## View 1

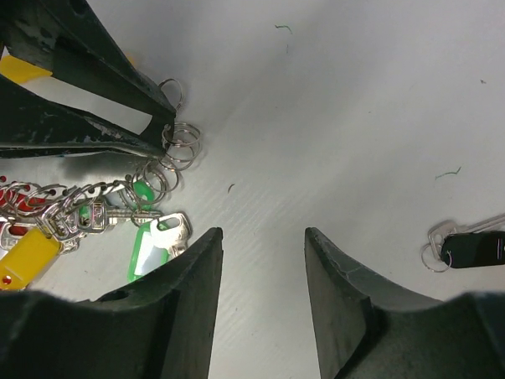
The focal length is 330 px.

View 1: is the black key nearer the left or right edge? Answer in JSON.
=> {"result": "right"}
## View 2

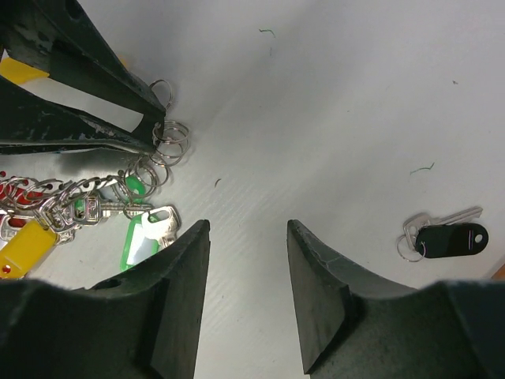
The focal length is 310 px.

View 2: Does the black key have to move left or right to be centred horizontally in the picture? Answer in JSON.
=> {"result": "left"}
